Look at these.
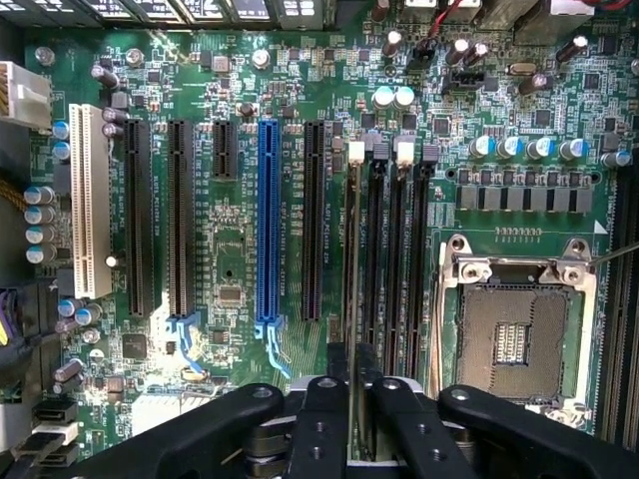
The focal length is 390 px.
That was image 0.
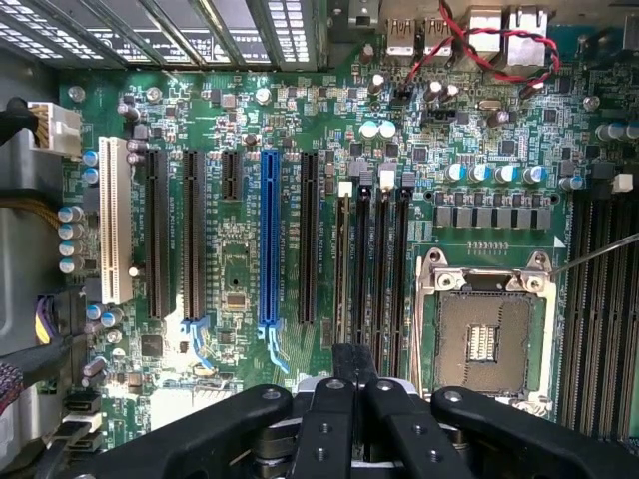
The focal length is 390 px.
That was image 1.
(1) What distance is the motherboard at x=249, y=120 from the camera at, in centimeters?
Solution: Around 20.5 cm
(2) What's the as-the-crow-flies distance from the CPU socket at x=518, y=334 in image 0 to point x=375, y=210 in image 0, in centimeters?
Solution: Around 9.0 cm
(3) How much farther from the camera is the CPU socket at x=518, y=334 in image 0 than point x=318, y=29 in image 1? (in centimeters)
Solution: 2.5 cm
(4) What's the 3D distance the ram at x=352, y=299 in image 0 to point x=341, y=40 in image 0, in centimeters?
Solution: Around 11.8 cm
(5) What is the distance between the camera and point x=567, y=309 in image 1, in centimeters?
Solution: Around 21.0 cm
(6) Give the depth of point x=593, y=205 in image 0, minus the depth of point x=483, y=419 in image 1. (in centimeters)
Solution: 8.4 cm
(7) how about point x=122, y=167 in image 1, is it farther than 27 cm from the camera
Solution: Nope
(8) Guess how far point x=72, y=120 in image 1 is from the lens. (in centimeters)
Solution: Around 19.9 cm
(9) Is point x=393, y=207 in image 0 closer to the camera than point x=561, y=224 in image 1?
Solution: Yep
